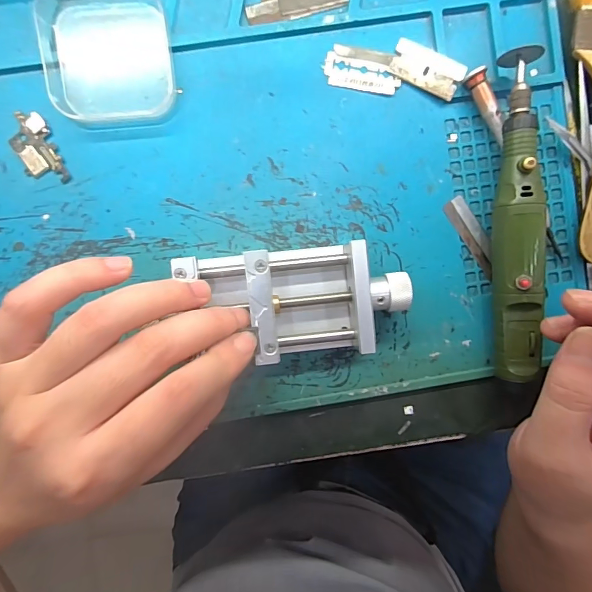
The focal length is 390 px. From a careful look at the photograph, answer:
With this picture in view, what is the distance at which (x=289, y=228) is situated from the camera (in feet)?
0.729

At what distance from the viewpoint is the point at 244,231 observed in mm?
221

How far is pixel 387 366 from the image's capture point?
22.7 centimetres

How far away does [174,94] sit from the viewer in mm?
215

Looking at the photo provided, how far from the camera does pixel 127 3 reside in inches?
8.02

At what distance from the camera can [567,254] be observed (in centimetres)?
22.7

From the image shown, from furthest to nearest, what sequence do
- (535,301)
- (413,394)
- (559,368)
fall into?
(413,394) > (535,301) > (559,368)

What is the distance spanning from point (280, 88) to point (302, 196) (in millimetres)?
61

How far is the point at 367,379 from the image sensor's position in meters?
0.226

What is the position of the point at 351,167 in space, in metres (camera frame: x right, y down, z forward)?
(0.032, -0.073, 0.221)

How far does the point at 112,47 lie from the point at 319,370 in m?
0.210

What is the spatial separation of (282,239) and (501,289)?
12.2 cm

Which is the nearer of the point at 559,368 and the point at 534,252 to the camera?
the point at 559,368

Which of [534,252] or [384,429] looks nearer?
[534,252]

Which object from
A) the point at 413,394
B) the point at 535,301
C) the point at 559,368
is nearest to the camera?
the point at 559,368

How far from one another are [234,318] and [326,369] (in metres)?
0.069

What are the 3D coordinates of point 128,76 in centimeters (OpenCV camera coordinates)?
(-9.1, -12.0, 21.2)

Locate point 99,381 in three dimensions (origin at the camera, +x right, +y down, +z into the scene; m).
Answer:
(-0.074, 0.032, 0.146)

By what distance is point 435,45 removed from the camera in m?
0.218

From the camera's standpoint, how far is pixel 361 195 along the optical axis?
222 mm

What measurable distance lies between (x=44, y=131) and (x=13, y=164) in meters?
0.025

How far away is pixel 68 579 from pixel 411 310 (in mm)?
1311
